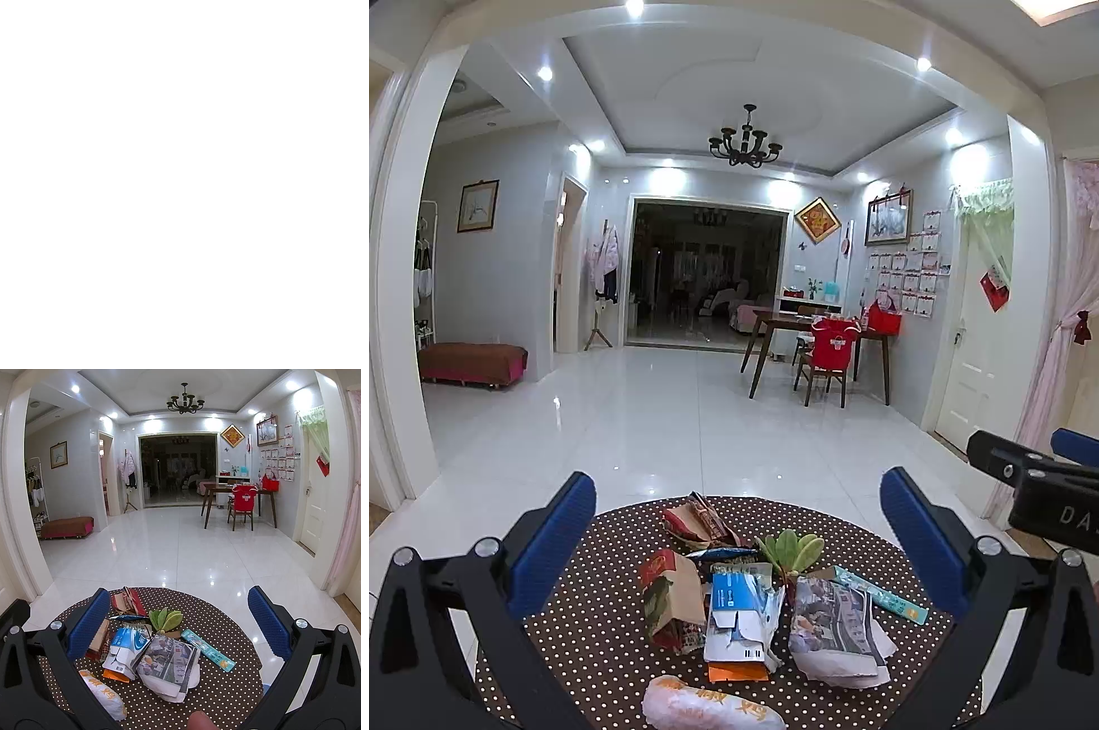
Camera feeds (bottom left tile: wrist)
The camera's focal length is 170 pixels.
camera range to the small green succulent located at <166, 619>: 1.3 feet.
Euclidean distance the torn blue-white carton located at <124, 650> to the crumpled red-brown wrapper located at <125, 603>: 0.5 feet.
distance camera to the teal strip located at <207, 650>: 1.1 feet.
